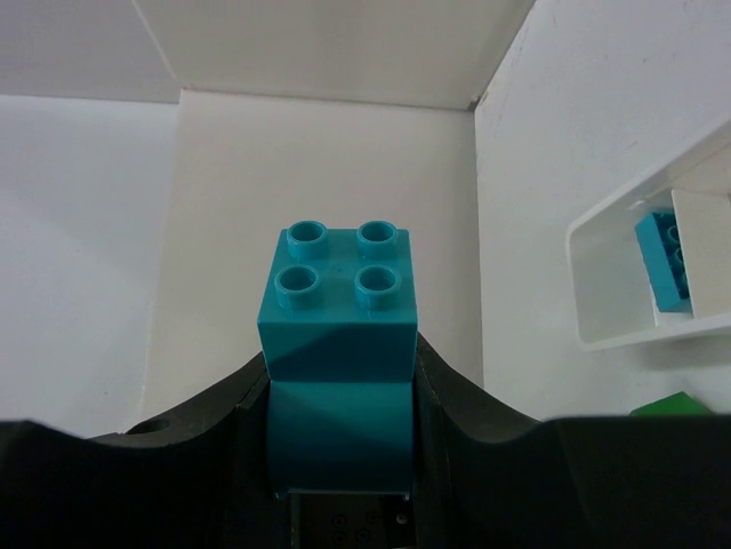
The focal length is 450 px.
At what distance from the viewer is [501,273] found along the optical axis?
0.650m

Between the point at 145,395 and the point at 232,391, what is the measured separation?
733 mm

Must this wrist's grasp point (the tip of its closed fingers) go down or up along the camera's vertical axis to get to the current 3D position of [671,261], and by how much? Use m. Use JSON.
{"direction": "up", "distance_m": 0.029}

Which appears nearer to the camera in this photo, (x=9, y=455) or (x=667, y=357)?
(x=9, y=455)

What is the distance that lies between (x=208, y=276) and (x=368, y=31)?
0.466 m

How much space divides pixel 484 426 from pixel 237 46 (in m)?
0.786

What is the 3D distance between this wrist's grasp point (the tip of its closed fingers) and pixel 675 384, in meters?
0.282

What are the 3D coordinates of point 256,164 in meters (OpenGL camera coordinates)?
(-0.201, 0.205, -0.812)

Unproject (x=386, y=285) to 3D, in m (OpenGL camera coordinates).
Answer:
(0.004, -0.002, -0.098)

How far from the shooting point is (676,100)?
319 mm

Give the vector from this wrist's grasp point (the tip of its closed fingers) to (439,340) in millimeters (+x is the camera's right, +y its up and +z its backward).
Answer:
(130, -90, -639)

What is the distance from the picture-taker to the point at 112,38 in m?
0.708

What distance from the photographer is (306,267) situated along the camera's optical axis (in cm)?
9.7

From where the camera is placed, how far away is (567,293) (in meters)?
0.467

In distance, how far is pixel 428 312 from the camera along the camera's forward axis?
0.795 m

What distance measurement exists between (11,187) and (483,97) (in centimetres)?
87.2

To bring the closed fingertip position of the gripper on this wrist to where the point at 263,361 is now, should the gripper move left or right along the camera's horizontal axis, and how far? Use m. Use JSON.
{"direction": "left", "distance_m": 0.020}

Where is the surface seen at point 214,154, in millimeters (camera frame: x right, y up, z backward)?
(-276, 221, -808)

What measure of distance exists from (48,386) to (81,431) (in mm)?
99

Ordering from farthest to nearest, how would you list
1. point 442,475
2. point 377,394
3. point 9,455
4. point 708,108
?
1. point 708,108
2. point 377,394
3. point 442,475
4. point 9,455

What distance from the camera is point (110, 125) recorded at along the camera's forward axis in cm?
86.7

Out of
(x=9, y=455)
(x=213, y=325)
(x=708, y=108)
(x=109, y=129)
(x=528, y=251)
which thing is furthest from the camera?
(x=109, y=129)

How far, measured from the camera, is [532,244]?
1.810 ft

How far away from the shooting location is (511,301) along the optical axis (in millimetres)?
613

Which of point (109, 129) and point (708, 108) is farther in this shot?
point (109, 129)

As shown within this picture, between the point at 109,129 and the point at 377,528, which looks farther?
the point at 109,129

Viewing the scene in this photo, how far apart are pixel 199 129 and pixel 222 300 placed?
316mm
